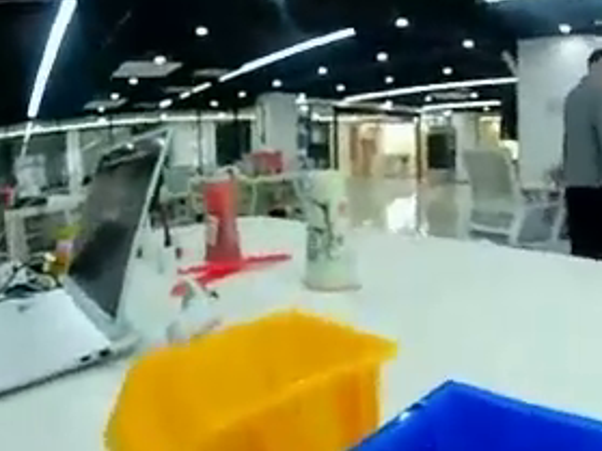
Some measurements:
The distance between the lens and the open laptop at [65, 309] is 60.9 cm.
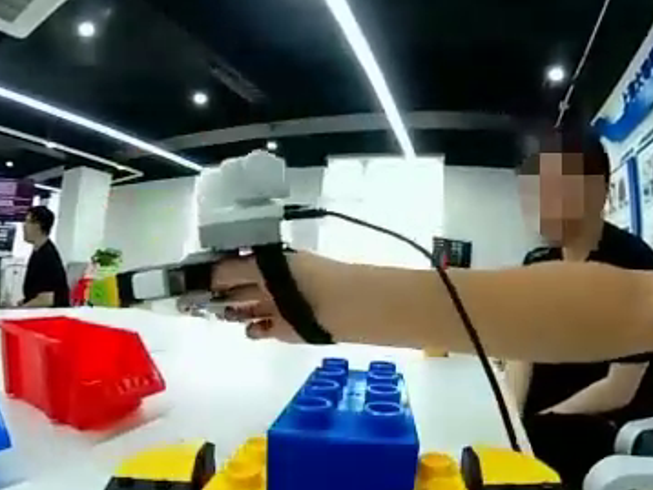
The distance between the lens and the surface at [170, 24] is 244.0 cm.
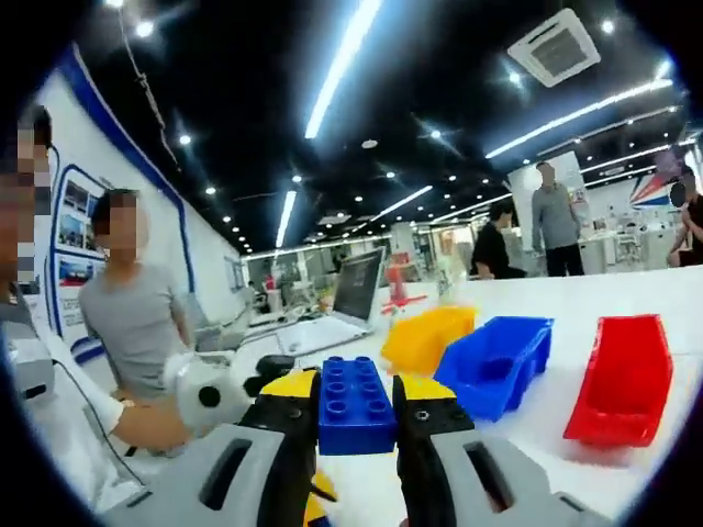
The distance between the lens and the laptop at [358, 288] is 77.1 cm.
